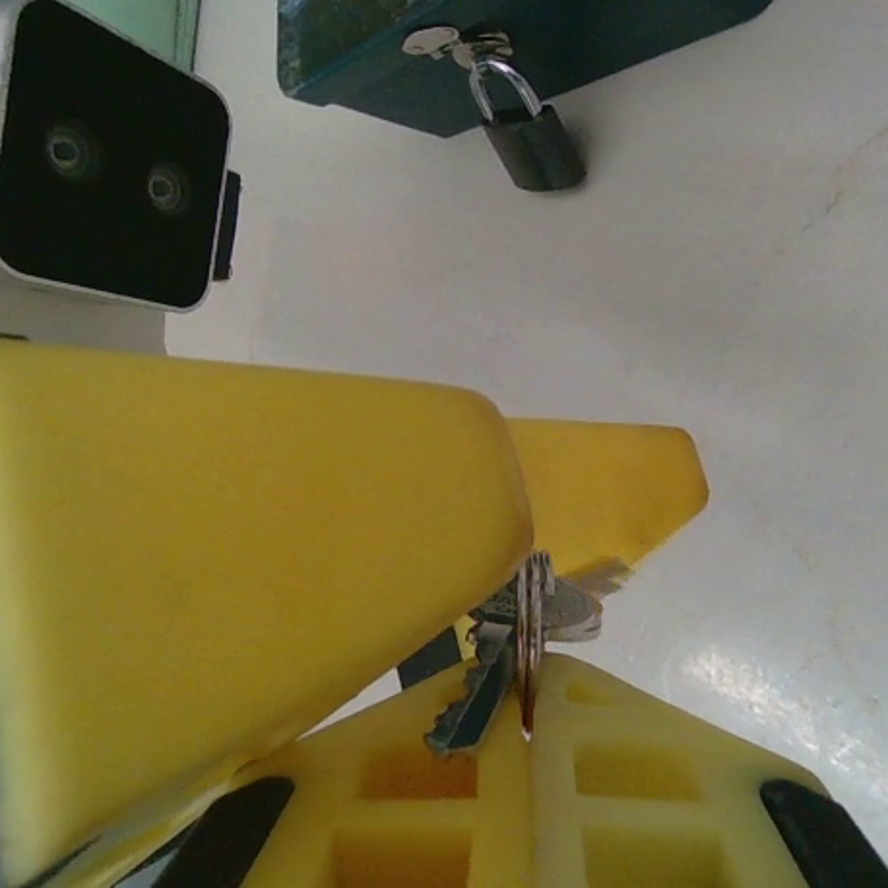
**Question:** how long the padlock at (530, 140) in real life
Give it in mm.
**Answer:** 52 millimetres.

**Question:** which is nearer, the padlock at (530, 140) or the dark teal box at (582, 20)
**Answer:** The dark teal box.

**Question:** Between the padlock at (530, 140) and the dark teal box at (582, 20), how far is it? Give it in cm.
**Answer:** 4.5 centimetres.

